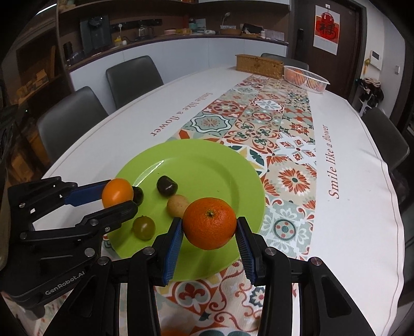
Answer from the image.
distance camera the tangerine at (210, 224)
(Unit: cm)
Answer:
Maybe 10.2 centimetres.
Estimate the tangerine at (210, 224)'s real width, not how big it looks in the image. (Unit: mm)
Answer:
Maybe 38 millimetres.
